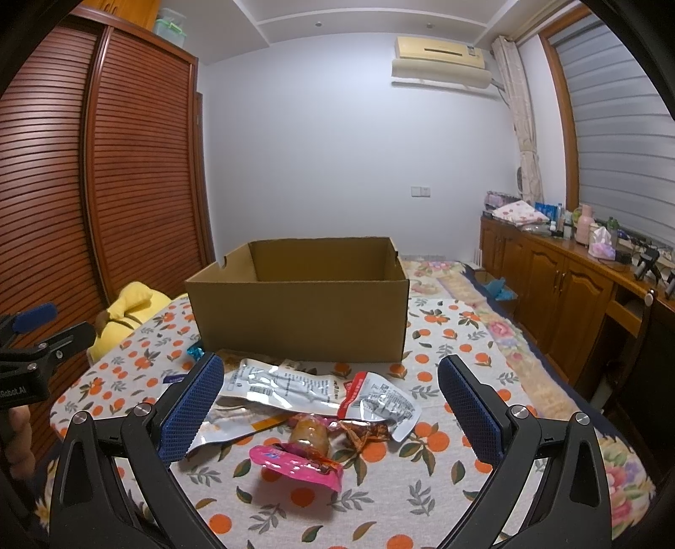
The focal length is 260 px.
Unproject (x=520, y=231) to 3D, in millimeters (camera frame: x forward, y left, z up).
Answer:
(1398, -1286, 327)

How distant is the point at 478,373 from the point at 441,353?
6.7 centimetres

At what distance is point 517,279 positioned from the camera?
4.825 ft

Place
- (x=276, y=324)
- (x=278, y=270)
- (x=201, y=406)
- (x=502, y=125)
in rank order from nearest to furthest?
1. (x=201, y=406)
2. (x=276, y=324)
3. (x=278, y=270)
4. (x=502, y=125)

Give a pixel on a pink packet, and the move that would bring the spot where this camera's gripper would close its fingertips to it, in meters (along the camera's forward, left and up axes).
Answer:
[300,465], offset (0.031, 0.024, -0.104)

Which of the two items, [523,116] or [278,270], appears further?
[523,116]

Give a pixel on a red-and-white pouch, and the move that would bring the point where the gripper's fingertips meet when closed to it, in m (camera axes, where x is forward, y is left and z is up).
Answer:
(376,397), offset (0.118, -0.046, -0.085)

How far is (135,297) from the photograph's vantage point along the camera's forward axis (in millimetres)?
643

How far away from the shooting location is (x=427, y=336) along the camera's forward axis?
0.387 meters

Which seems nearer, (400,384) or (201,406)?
(201,406)

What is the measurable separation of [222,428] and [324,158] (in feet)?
7.019

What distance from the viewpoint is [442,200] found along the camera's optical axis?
2031 millimetres

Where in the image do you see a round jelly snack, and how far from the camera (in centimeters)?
[310,433], 20.3 centimeters

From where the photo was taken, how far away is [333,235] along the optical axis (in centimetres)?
225.1

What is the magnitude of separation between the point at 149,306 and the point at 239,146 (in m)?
1.865

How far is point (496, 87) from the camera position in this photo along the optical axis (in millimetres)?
1543

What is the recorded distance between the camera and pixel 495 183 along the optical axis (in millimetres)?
1891

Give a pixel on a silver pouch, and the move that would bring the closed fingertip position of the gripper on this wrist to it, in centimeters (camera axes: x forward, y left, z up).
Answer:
(279, 382), offset (14.3, 5.9, -7.9)

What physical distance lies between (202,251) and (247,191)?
1.033 m

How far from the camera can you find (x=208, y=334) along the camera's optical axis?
0.359 meters

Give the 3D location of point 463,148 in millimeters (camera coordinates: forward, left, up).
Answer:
(1835, -1152, 1136)
